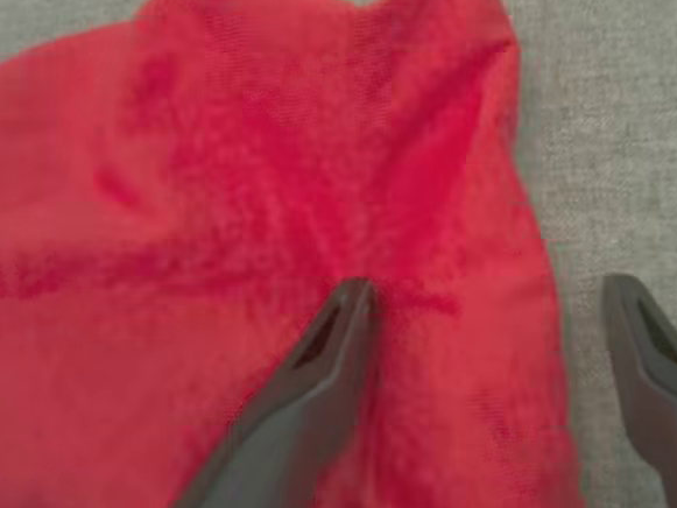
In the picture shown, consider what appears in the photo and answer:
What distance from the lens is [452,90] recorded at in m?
0.11

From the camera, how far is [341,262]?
0.12 m

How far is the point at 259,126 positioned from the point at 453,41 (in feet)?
0.14

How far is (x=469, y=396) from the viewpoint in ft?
0.32

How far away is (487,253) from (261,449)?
0.05 m

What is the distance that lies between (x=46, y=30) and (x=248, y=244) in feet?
0.29

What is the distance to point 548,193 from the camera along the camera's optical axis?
106mm

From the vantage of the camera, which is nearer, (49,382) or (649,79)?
(649,79)

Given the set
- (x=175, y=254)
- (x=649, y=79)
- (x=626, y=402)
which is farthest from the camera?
(x=175, y=254)

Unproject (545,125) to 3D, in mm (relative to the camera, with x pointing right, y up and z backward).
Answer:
(41, 26, -109)

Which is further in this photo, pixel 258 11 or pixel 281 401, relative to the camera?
pixel 258 11

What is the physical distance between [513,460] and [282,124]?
78mm

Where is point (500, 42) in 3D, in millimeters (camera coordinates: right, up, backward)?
(32, 42, -109)

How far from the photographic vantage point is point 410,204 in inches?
4.38

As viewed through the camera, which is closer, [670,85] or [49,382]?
[670,85]

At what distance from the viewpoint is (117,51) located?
13.7 centimetres

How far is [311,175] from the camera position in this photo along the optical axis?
119 mm

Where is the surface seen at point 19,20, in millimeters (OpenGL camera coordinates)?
(-83, 62, -169)

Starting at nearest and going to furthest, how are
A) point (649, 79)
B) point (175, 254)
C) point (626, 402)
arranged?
point (626, 402) < point (649, 79) < point (175, 254)

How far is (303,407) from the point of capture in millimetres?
82

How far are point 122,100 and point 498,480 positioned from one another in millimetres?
108

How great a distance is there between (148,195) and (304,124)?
0.04 m

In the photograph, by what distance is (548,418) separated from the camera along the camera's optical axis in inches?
3.61
